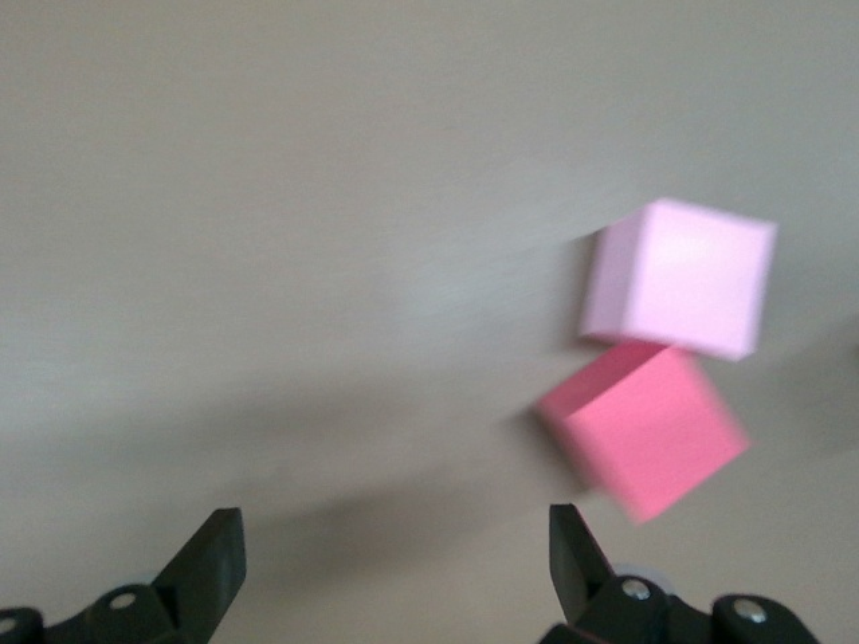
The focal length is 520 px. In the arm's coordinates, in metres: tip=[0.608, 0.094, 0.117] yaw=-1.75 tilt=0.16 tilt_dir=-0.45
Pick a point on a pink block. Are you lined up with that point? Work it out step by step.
Pink block: pixel (681, 269)
Where the gripper would land: (401, 440)
Offset right in the image ≈ 0.130 m
Offset up in the image ≈ 0.086 m
Image right, in the arm's axes = (cos(yaw), sin(yaw)) = (cos(-1.75), sin(-1.75)) = (-0.178, -0.984)
Image up, in the arm's axes = (-sin(yaw), cos(yaw)) = (0.984, -0.178)
Move = offset right * image right + offset up * image up = 0.130 * (-0.178, -0.984) + 0.086 * (0.984, -0.178) = (0.061, -0.143) m
Goal = tip + move = (0.608, 0.094) + (0.061, -0.143) = (0.669, -0.049) m
Distance to move = sqrt(0.061^2 + (-0.143)^2) = 0.155 m
Lined up (within 0.02 m)? 0.155 >= 0.02, so no
